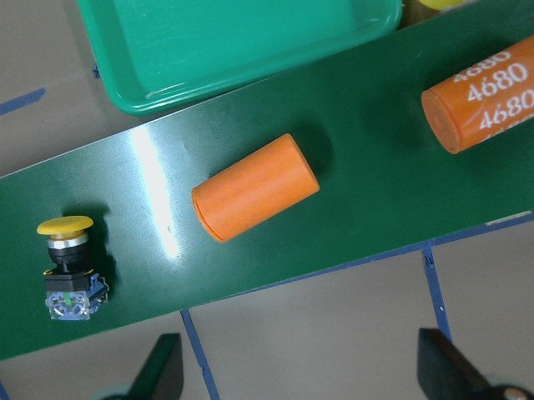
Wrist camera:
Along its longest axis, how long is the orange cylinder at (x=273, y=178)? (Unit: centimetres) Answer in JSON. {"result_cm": 7.6}
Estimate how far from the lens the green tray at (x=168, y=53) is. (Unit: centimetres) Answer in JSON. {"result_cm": 35.0}
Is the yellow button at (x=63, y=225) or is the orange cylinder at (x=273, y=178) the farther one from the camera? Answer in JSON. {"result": "yellow button"}
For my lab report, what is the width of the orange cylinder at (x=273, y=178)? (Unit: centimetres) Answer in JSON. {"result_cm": 4.3}
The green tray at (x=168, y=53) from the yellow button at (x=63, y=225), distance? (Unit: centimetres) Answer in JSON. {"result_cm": 17.4}
